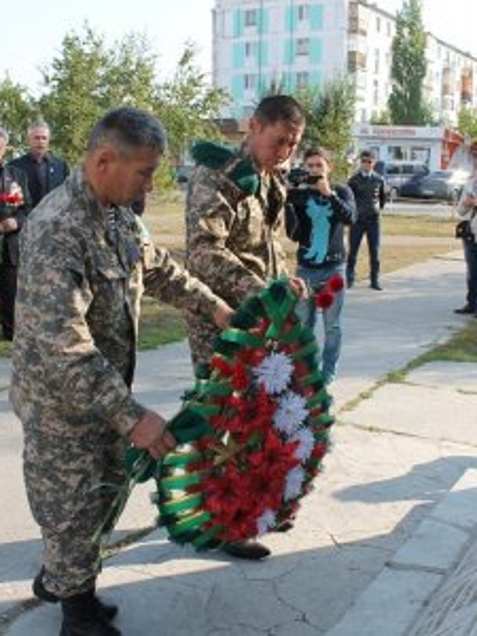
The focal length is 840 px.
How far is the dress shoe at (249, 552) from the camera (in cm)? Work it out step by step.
Edge pixels: (221, 549), (271, 552)
Actual size parallel to the image plane ~ 21.2 cm
Size in the image = sqrt((271 - 221)**2 + (552 - 549)**2) = 50 px
Depth = focal length * actual size / size in the image = 840 * 21.2 / 50 = 356.2 cm
